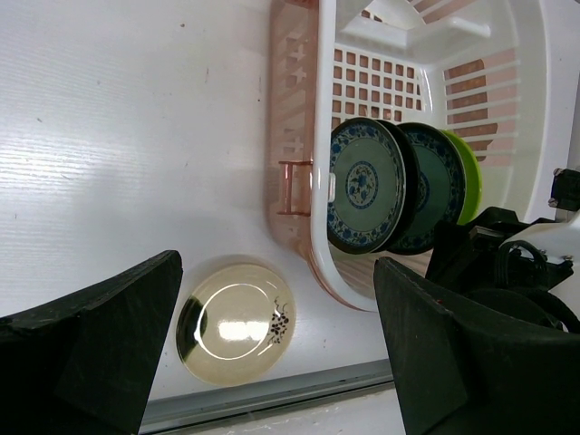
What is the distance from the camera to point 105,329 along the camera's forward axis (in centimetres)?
9.1

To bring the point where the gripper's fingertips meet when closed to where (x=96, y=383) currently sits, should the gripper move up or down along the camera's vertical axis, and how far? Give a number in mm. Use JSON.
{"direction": "down", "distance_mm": 23}

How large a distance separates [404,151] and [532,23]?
0.243 m

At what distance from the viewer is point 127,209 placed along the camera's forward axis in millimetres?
376

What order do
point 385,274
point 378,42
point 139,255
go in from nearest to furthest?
point 385,274 < point 139,255 < point 378,42

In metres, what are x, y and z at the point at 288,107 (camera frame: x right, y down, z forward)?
(-0.001, -0.113, 0.354)

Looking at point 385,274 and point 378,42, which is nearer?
point 385,274

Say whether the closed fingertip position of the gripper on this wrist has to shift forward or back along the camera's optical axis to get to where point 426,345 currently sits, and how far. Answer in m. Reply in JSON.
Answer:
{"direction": "back", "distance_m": 0.057}

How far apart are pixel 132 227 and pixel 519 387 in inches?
15.14

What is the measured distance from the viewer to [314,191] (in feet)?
0.951

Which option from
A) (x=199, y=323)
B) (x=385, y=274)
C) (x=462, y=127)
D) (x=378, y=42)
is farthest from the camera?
(x=462, y=127)

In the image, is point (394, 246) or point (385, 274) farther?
point (394, 246)

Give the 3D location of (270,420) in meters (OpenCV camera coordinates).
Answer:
(-0.027, 0.271, 0.480)

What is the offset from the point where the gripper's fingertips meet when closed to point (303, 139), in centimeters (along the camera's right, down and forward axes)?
(1.7, -8.5, 15.0)

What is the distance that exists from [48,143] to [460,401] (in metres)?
0.393

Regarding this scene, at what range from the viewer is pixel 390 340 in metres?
0.125

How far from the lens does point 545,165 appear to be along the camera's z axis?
0.731 metres

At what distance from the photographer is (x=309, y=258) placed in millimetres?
307

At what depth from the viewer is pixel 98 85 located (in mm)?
353

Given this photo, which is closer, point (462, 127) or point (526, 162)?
point (526, 162)

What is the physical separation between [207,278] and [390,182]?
0.767 feet

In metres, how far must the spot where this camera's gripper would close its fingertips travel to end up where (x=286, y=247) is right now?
0.318

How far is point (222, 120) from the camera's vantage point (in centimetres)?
41.4

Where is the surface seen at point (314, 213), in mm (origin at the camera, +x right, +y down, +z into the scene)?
(20, -6, 291)

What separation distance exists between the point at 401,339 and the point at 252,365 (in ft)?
1.230

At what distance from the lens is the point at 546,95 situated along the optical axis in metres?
0.425

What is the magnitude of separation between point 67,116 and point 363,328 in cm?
47.0
